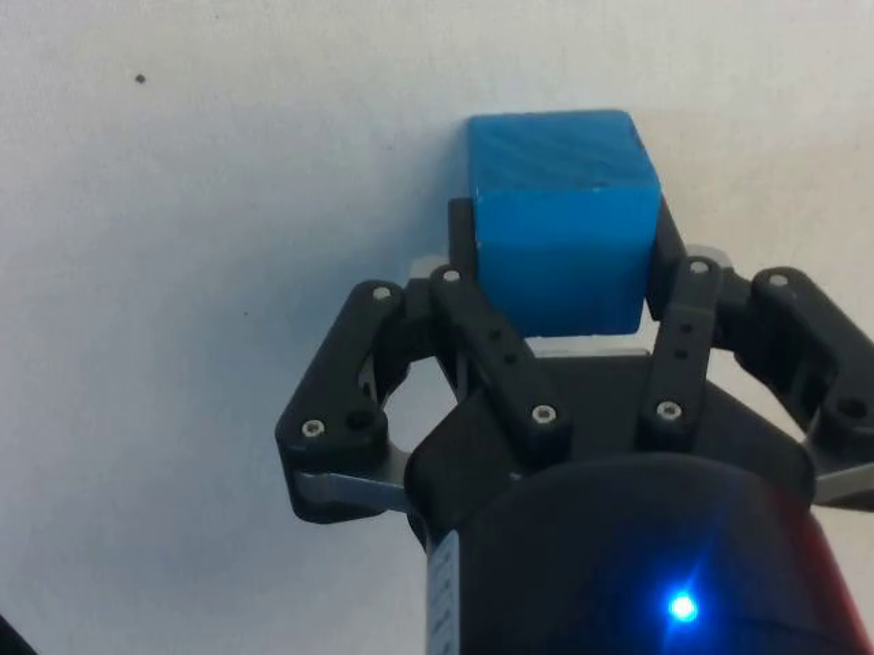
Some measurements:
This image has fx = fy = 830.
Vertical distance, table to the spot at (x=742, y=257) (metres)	0.000
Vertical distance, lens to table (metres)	0.243
